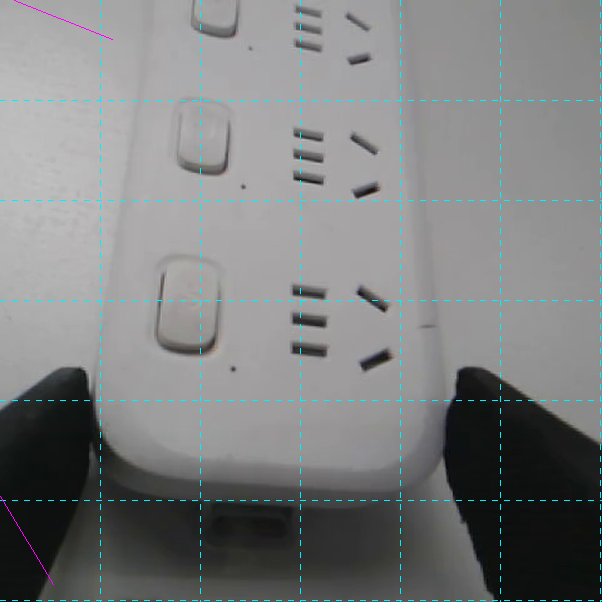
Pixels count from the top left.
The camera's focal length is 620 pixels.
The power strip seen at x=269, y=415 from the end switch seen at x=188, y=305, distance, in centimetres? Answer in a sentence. The power strip seen at x=269, y=415 and the end switch seen at x=188, y=305 are 2.7 centimetres apart.
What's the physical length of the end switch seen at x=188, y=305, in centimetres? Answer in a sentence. The length of the end switch seen at x=188, y=305 is about 2.0 centimetres.
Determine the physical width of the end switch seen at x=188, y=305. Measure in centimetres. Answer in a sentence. The real width of the end switch seen at x=188, y=305 is roughly 1.2 centimetres.
